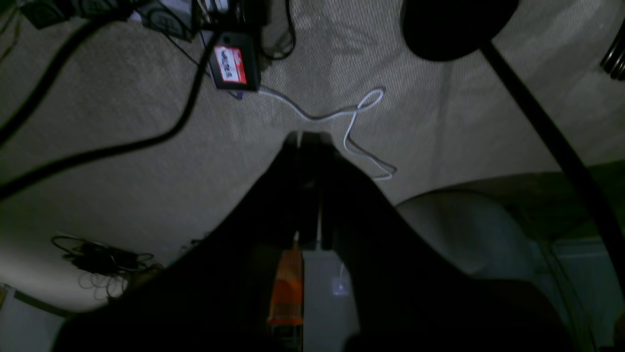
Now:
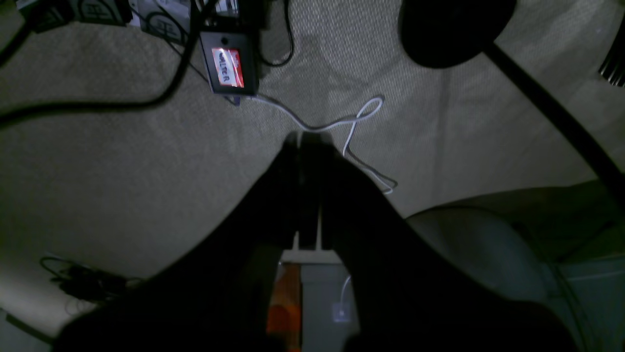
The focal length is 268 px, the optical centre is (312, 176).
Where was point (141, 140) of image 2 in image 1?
[146, 129]
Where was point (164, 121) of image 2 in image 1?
[168, 112]
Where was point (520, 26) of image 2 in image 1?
[525, 19]
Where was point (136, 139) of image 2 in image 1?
[142, 129]
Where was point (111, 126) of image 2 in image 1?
[116, 117]
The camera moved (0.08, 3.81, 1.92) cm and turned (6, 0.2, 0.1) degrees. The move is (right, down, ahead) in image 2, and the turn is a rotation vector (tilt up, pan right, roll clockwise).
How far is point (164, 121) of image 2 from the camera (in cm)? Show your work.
Match in image 1: (168, 112)
Lens distortion: small
Corrected for the turn = (168, 112) rotated by (-6, -0.2, -0.1) degrees = (169, 141)
Shift in y = 141 − 121 = 20 px
Pixels from centre = 141 − 176 = -35 px
Depth = (focal length × move down − pixels from centre × move ahead) ÷ shift = (268 × 3.81 − (-35) × 1.92) ÷ 20 = (1021.08 − (-67.2)) ÷ 20 = 1088.28 ÷ 20 = 54.4 cm
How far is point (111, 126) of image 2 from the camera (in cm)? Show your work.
Match in image 1: (116, 117)
Lens distortion: small
Corrected for the turn = (116, 117) rotated by (-6, -0.2, -0.1) degrees = (118, 146)
Shift in y = 146 − 126 = 20 px
Pixels from centre = 146 − 176 = -30 px
Depth = (focal length × move down − pixels from centre × move ahead) ÷ shift = (268 × 3.81 − (-30) × 1.92) ÷ 20 = (1021.08 − (-57.6)) ÷ 20 = 1078.68 ÷ 20 = 53.9 cm
